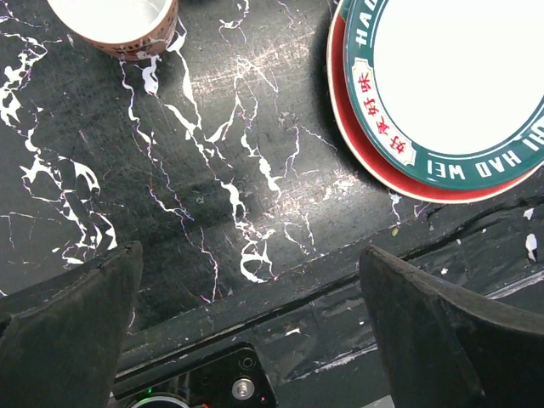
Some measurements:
> From the camera's perspective, if the gripper moves sideways to knock the terracotta mug seen at column 127, row 27 aside, is the gripper side farthest from the terracotta mug seen at column 127, row 27 its left or right?
[A] left [B] right
[B]
> If you push the terracotta mug seen at column 127, row 27 sideways from its left side, as seen from the camera, does it move away from the gripper or toward the gripper?
[A] away from the gripper [B] toward the gripper
[B]
